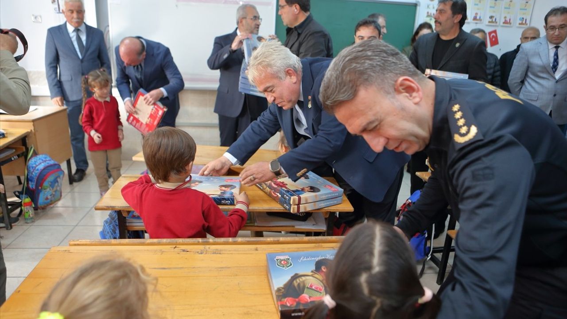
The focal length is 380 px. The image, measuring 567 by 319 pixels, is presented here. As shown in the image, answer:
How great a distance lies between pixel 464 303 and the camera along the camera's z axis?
0.82 m

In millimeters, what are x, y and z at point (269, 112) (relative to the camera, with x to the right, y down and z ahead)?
(-94, -305, 2484)

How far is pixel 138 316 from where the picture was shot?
82cm

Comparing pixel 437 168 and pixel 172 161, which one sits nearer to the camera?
pixel 437 168

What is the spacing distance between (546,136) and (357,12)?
480 cm

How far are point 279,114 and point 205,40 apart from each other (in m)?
3.29

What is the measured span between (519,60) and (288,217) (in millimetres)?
3329

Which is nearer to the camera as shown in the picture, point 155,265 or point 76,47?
point 155,265

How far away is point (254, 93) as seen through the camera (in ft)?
11.1

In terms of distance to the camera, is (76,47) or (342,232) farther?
(76,47)

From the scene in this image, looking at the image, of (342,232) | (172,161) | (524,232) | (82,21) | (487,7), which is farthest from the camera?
(487,7)

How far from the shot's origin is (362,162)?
211 cm

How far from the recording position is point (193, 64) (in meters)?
5.24

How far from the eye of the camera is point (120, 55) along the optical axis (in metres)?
3.83

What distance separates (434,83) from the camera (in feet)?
3.37

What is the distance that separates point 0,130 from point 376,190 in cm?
324

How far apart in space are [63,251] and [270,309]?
32.5 inches

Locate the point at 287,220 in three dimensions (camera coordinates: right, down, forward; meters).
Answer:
(0.02, 0.37, 2.32)

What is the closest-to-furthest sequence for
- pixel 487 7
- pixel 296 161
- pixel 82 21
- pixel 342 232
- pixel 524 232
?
pixel 524 232
pixel 296 161
pixel 342 232
pixel 82 21
pixel 487 7

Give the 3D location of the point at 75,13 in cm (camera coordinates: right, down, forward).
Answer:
(-233, -164, 427)

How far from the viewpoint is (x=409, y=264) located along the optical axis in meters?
0.83

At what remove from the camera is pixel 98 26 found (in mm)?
4918

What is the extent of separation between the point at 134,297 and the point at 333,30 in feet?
16.8
